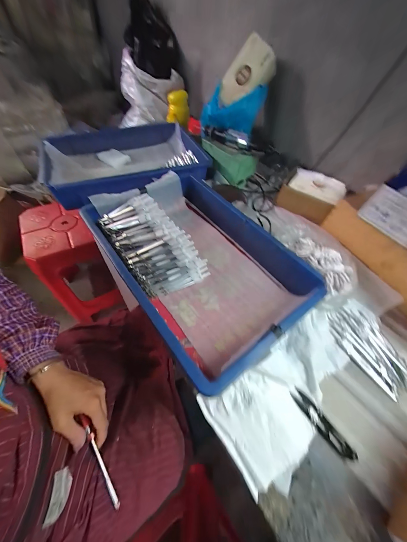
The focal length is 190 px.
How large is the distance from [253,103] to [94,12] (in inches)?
50.08

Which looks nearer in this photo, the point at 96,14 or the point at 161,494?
the point at 161,494

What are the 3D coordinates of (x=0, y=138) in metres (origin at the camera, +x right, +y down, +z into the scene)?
(-0.867, -0.566, 0.819)

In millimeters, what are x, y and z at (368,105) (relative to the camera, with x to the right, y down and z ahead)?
(351, -351, 406)

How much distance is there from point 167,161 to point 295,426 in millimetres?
701

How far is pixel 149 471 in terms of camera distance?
0.960 ft

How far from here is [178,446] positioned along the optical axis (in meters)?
0.303

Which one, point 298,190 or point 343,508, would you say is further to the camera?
point 298,190

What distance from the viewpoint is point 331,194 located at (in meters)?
0.474

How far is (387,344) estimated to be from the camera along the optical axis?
1.114 feet

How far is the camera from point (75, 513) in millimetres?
256

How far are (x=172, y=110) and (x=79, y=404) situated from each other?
33.02 inches

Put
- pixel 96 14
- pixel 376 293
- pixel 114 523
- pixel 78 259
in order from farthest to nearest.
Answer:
pixel 96 14, pixel 78 259, pixel 376 293, pixel 114 523

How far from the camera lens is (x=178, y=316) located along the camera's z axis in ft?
1.090

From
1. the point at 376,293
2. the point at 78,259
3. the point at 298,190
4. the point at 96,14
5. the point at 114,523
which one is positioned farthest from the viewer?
the point at 96,14

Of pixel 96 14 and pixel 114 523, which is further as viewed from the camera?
pixel 96 14

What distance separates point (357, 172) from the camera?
1.657ft

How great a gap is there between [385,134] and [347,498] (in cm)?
65.7

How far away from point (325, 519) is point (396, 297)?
36.1 cm

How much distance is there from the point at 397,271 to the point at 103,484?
0.625 meters

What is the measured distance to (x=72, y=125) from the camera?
3.014 feet

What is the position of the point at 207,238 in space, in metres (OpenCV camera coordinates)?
(0.008, -0.077, 0.448)

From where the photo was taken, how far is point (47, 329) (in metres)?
0.313
